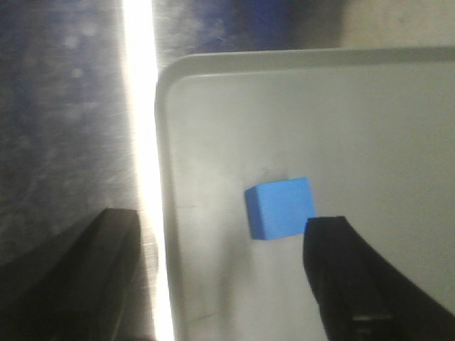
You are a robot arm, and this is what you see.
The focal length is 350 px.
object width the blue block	1.8 inches
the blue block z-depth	8.9 inches
